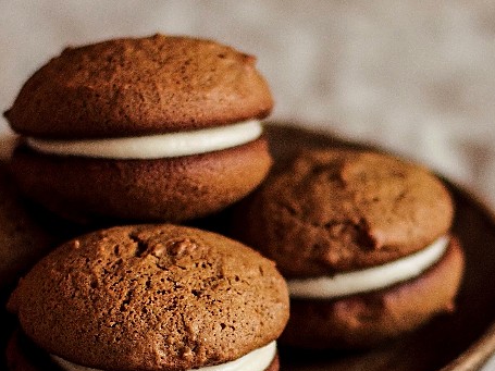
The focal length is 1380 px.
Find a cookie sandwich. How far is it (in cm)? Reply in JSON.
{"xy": [147, 331], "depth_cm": 32.7}
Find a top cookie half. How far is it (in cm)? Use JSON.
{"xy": [139, 88], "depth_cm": 36.1}
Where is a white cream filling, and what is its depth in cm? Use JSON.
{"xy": [153, 143], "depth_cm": 36.2}
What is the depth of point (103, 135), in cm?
36.0
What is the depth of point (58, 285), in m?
0.339
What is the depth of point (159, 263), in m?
0.342
